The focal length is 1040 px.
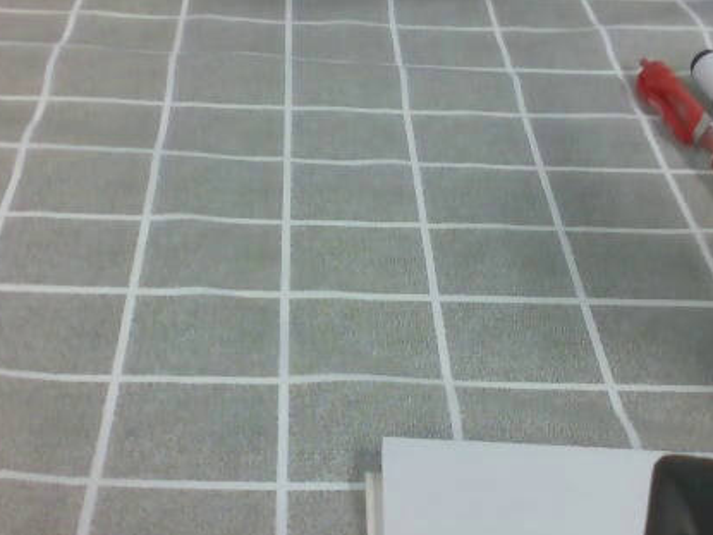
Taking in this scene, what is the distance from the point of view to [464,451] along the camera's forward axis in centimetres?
28.0

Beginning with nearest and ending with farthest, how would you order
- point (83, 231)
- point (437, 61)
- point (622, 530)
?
point (622, 530) < point (83, 231) < point (437, 61)

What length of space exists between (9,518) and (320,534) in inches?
3.05

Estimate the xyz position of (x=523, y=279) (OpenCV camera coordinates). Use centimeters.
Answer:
(5.5, 0.4, 34.5)

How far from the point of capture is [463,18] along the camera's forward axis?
1.630 feet

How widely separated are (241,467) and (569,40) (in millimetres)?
293

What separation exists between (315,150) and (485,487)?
0.564 feet

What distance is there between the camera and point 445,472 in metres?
0.272

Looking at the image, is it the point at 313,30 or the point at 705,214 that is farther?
the point at 313,30

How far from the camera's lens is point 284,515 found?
0.862 feet

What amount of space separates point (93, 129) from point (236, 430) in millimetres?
166

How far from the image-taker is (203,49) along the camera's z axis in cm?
45.7

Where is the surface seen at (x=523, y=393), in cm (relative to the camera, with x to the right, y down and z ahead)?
(4.9, 3.7, 30.3)

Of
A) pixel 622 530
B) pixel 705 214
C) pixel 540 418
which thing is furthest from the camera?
pixel 705 214

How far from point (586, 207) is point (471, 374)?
0.102 m

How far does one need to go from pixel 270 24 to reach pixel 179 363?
224 millimetres

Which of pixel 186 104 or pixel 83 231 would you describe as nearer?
pixel 83 231

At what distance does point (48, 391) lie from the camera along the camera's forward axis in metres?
0.291

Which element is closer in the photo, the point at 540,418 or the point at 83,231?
the point at 540,418

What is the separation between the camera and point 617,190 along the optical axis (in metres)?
0.391

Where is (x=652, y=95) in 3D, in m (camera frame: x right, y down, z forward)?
(0.122, -0.071, 0.439)

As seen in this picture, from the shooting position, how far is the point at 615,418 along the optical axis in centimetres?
29.7

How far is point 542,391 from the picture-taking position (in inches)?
11.98
